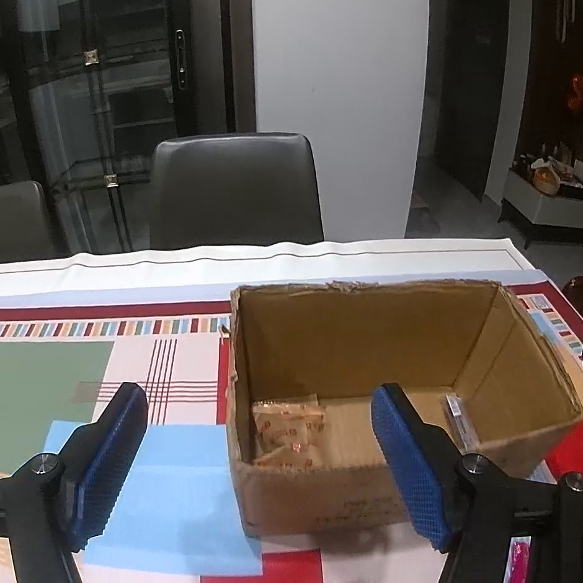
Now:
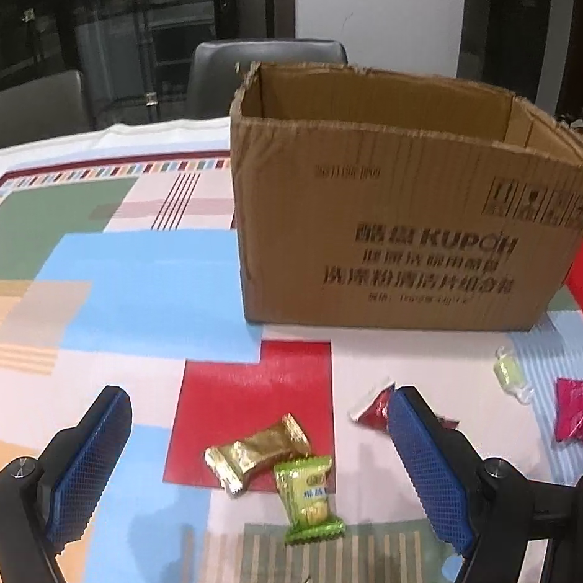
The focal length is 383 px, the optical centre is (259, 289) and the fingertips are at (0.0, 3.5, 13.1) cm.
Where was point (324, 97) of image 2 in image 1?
[307, 313]
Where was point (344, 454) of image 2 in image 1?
out of view
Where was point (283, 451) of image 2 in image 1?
out of view
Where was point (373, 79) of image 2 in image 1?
[358, 296]
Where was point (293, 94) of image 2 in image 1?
[276, 318]
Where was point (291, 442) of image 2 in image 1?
out of view
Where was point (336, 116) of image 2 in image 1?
[320, 339]
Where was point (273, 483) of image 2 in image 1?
out of view
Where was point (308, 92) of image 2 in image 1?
[291, 313]
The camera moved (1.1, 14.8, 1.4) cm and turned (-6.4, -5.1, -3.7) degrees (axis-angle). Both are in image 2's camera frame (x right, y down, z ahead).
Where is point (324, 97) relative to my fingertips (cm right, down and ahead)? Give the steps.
Match in image 1: (307, 313)
Lens distortion: too large to triangulate
Estimated depth ~ 28.3 cm
Right of the camera ~ 5.3 cm
Down from the camera ~ -15.7 cm
From the fingertips = (right, down, depth) - fingertips = (5.3, -15.7, 28.3) - (0.0, 3.5, 13.1) = (5.3, -19.2, 15.2) cm
Would the fingertips close on that exact spot? no
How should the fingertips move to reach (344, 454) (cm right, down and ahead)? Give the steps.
Match in image 1: out of view, so can't triangulate
Estimated depth ~ 20.2 cm
Right of the camera ~ 4.9 cm
Down from the camera ~ 9.5 cm
From the fingertips = (right, down, depth) - fingertips = (4.9, 9.5, 20.2) - (0.0, 3.5, 13.1) = (4.9, 6.0, 7.1) cm
Would the fingertips close on that exact spot? no
